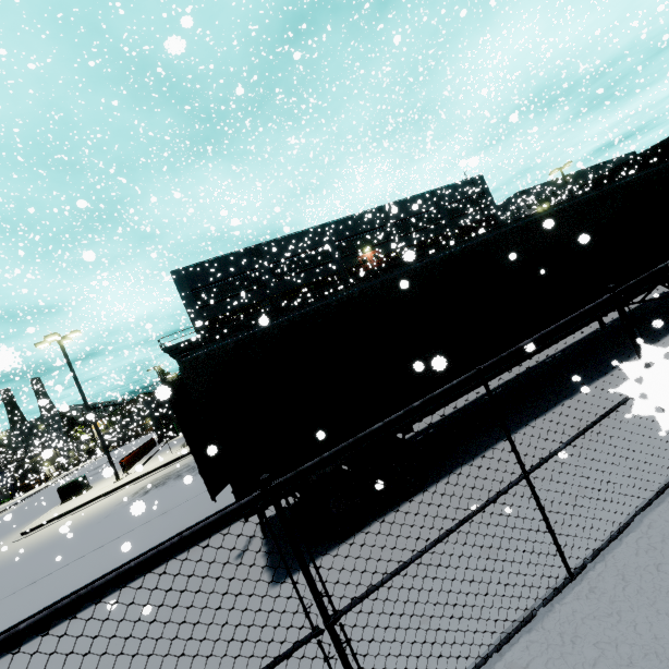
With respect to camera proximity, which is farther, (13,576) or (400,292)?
(13,576)

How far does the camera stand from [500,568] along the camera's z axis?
3.64 metres

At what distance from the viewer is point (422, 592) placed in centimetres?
387

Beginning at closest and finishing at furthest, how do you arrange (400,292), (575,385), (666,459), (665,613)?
(665,613) < (666,459) < (400,292) < (575,385)

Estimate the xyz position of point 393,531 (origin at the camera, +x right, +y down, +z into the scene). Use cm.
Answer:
(95, 313, 562)

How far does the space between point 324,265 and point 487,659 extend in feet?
121

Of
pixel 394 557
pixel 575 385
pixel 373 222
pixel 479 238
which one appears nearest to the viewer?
pixel 394 557

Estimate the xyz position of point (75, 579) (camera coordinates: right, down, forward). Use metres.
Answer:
(-6.15, 5.77, 8.25)

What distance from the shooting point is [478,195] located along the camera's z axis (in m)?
45.7

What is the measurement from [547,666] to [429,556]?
2280mm

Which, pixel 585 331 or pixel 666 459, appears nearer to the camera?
pixel 666 459

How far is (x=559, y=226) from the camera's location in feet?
26.9

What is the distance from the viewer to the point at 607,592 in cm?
287

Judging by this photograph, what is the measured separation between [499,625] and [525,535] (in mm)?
1138

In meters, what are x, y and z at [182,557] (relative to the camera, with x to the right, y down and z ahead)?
(-3.53, 5.14, 8.08)

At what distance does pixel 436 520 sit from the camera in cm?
546

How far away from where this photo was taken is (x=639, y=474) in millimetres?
4092

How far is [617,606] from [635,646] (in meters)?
0.35

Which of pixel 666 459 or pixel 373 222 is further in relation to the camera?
pixel 373 222

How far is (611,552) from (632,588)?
47 cm

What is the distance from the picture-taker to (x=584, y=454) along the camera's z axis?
16.9 ft

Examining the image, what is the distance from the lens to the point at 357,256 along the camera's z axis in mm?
39469

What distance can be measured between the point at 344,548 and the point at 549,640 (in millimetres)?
3557
